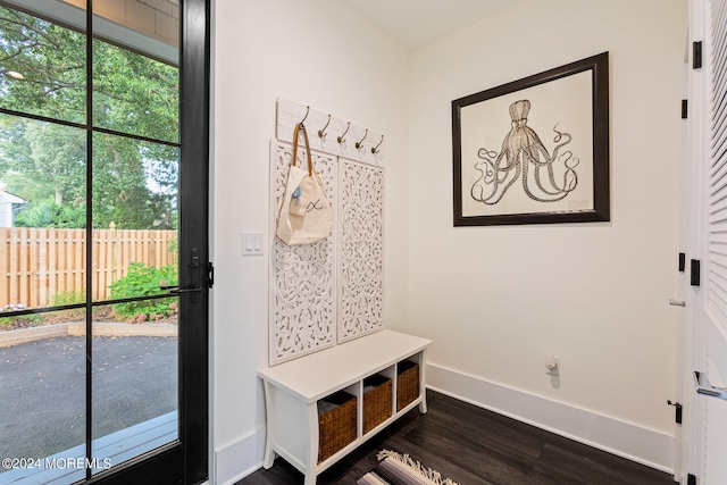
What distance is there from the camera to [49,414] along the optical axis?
1.12 meters

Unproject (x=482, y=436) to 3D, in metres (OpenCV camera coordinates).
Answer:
(0.69, 1.13, 1.84)

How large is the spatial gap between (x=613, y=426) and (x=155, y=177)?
8.57 ft

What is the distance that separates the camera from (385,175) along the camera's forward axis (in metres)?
2.38

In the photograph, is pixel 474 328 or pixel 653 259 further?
pixel 474 328

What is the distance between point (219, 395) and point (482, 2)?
9.02 feet

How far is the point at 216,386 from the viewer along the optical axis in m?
1.46

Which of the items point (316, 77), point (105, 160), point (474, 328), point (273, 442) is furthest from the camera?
point (474, 328)

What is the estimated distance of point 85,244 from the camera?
118cm

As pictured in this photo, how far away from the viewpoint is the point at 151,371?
134 centimetres

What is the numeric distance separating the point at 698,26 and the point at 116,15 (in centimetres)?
211

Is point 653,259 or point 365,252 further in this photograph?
point 365,252

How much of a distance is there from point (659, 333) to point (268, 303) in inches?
79.3

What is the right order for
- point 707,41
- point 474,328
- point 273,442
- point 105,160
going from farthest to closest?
1. point 474,328
2. point 273,442
3. point 105,160
4. point 707,41

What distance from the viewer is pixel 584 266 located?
6.01 feet

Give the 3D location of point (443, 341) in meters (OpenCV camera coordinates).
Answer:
(0.61, 0.75, 2.40)

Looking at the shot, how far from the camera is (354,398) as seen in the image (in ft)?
5.28

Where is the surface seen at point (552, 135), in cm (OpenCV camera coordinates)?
(113, -64, 190)

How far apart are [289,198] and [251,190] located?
7.3 inches

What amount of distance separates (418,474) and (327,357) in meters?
0.72

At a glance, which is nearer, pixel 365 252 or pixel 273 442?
pixel 273 442

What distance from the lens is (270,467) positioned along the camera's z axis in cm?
159

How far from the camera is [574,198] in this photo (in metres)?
1.84
